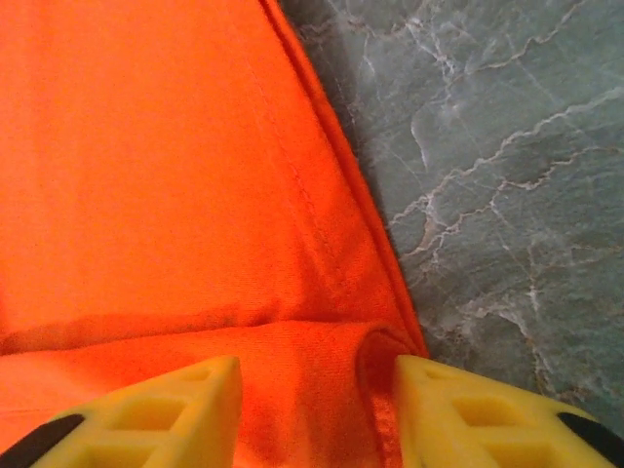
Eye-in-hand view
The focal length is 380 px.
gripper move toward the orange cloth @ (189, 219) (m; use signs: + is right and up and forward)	(-0.047, 0.015, 0.058)
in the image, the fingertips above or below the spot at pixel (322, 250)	below
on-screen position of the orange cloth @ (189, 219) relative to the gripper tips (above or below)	above
